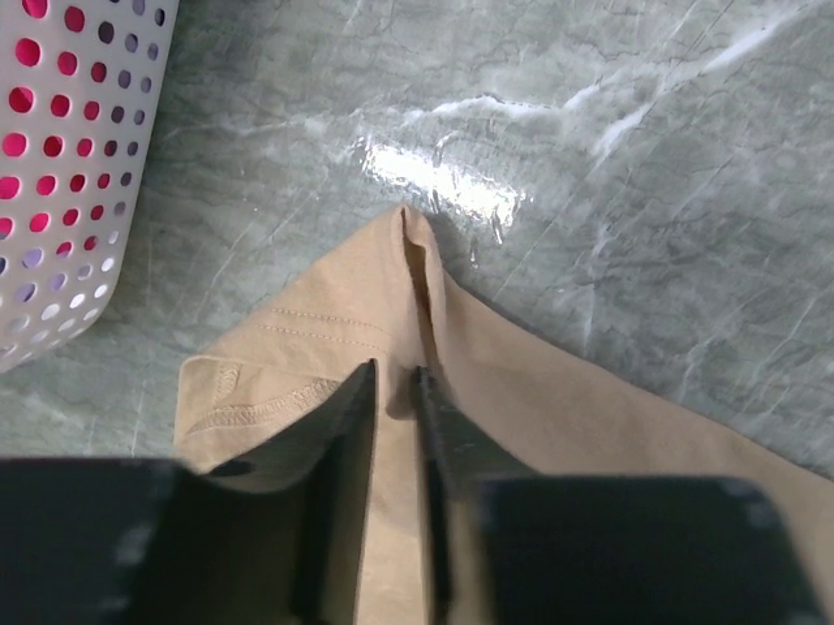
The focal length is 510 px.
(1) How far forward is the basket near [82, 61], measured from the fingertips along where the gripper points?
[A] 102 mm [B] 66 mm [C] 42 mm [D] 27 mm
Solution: B
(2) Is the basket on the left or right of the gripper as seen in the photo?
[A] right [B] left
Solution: B
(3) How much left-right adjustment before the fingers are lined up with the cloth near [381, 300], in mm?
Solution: 6 mm left
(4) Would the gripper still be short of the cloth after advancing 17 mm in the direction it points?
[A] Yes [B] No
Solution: A
